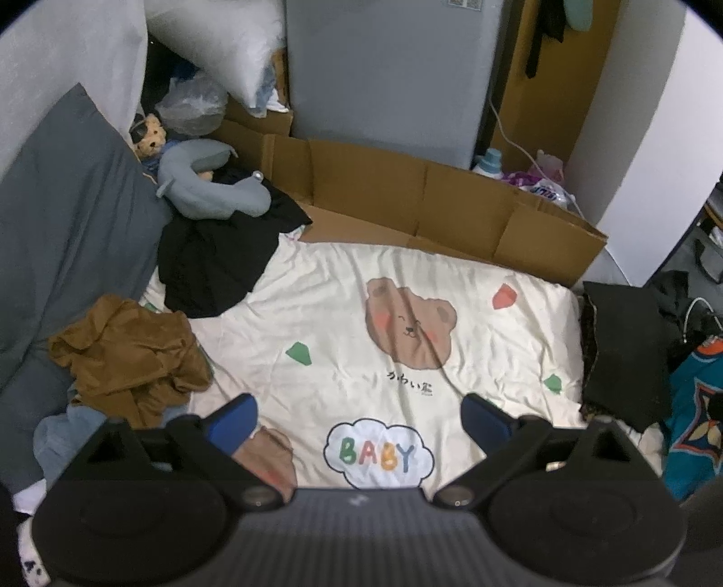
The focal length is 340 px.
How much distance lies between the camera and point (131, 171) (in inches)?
20.24

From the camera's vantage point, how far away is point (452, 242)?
80.2 cm

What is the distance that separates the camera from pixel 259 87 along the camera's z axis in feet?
1.869

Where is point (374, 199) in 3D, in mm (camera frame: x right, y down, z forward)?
(26, -284, 797)

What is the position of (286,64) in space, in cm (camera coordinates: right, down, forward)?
(-17.3, -55.6, 57.9)

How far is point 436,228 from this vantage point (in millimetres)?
788

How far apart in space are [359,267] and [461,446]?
422 mm

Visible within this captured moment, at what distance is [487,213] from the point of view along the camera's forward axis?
0.683 m

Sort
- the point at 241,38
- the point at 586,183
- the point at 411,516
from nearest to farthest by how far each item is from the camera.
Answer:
the point at 411,516 → the point at 241,38 → the point at 586,183

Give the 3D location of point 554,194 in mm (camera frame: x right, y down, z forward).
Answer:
(426, -267, 625)

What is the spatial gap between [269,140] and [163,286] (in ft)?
1.427

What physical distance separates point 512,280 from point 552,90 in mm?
526

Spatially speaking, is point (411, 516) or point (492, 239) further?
point (492, 239)

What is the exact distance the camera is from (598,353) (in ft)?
1.851

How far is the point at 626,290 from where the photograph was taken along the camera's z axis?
63.1 centimetres

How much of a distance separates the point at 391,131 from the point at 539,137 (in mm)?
436

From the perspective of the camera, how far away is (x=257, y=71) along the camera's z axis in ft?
1.785

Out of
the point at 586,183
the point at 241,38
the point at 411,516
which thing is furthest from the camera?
the point at 586,183

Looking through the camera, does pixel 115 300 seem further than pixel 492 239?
No

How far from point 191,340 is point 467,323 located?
549 mm

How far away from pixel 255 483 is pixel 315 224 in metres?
0.794

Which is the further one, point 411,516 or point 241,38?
point 241,38

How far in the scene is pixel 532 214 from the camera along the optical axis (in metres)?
0.604
